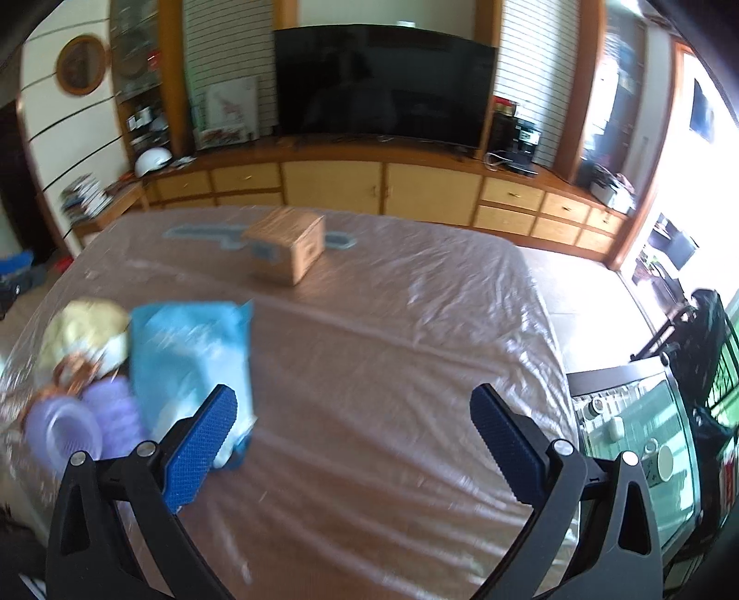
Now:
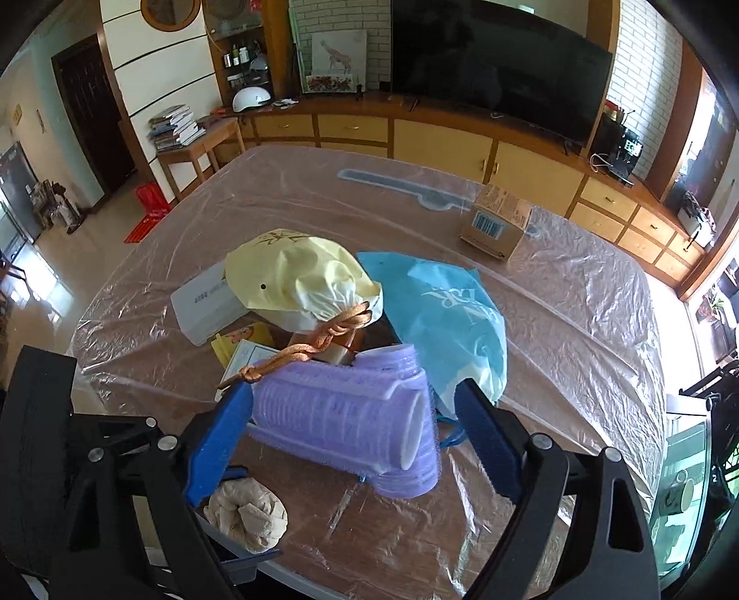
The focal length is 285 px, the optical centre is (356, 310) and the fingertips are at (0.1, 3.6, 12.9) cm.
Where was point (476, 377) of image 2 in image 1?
[173, 415]
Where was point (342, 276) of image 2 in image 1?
[80, 331]
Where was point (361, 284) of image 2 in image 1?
[98, 336]
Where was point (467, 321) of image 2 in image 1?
[177, 360]
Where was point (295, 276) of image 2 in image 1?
[57, 336]
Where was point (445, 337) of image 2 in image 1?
[158, 378]
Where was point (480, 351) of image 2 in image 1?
[186, 388]
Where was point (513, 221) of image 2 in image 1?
[283, 238]
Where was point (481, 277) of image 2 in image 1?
[255, 308]
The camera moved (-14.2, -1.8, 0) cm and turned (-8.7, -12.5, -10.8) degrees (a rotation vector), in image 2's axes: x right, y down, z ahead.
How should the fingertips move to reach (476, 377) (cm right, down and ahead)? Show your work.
Same point in image 1: (173, 415)
Lens distortion: too large to triangulate
Estimated depth ≈ 14.6 cm
Right of the camera ≈ 6.7 cm
Down from the camera ≈ 3.7 cm
Offset = (right, down, depth) - fingertips = (6.7, 3.7, 14.6) - (0.1, 3.6, 12.9) = (6.6, 0.1, 1.7) cm
Would closing now pinch that exact spot? no
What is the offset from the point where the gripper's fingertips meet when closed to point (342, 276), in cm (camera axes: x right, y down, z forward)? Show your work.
Same point in image 1: (80, 331)
Lens distortion: too large to triangulate
Estimated depth ≈ 15.4 cm
Right of the camera = (x - centre x) * depth / focal length = (342 - 356) * 15.4 / 285 = -0.8 cm
Down from the camera = (y - centre y) * depth / focal length = (276 - 310) * 15.4 / 285 = -1.8 cm
Offset = (right, down, depth) - fingertips = (-0.8, -1.8, 15.4) - (0.1, 3.6, 12.9) = (-0.9, -5.4, 2.5) cm
Would closing now pinch that exact spot? no
